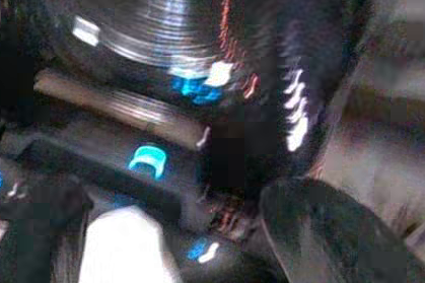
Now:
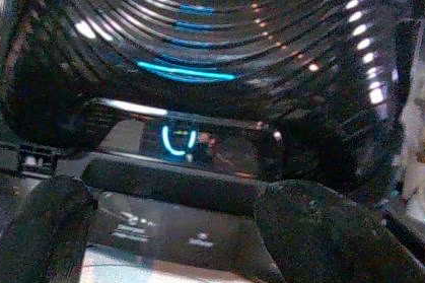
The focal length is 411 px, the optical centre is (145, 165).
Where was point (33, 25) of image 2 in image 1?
[15, 8]
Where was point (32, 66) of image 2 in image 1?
[3, 41]
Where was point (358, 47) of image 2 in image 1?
[288, 85]
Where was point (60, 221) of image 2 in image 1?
on the gripper
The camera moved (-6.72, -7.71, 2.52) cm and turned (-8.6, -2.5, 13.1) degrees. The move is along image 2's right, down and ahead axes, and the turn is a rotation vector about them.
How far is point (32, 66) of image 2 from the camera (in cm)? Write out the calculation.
Match in image 1: (3, 41)
Lens distortion: small
Without the rotation = (3, 41) rotated by (8.6, 2.5, -13.1) degrees = (-16, 9)
Shift in y = 9 - 66 = -57 px
Pixels from centre = 9 - 165 = -156 px
Depth = (focal length * move down - pixels from centre * move ahead) / shift = (411 * (-7.71) - (-156) * 2.52) / (-57) = (-3168.81 - (-393.12)) / (-57) = -2775.69 / (-57) = 48.7 cm
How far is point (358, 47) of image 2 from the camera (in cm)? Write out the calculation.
Match in image 1: (288, 85)
Lens distortion: small
Without the rotation = (288, 85) rotated by (8.6, 2.5, -13.1) degrees = (285, -18)
Shift in x = 285 - 358 = -73 px
Pixels from centre = 285 - 145 = 140 px
Depth = (focal length * move right - pixels from centre * move ahead) / shift = (411 * (-6.72) - 140 * 2.52) / (-73) = (-2761.92 - 352.8) / (-73) = -3114.72 / (-73) = 42.7 cm
